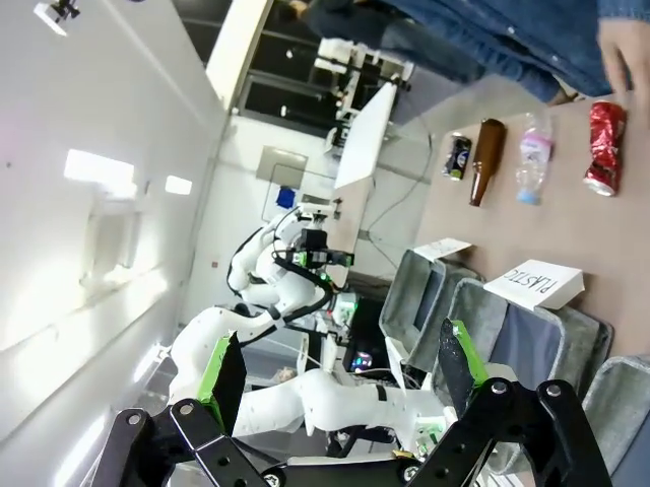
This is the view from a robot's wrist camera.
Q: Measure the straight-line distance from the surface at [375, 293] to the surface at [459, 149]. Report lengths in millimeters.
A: Straight-line distance, the surface at [375, 293] to the surface at [459, 149]: 1338 mm.
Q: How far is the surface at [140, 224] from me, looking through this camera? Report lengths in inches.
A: From the lens, the surface at [140, 224] is about 124 in away.
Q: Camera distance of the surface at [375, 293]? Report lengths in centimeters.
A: From the lens, the surface at [375, 293] is about 211 cm away.
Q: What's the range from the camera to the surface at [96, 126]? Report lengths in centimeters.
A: From the viewpoint of this photo, the surface at [96, 126] is 210 cm away.
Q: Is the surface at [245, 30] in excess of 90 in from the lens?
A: yes
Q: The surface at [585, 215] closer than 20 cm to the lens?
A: no
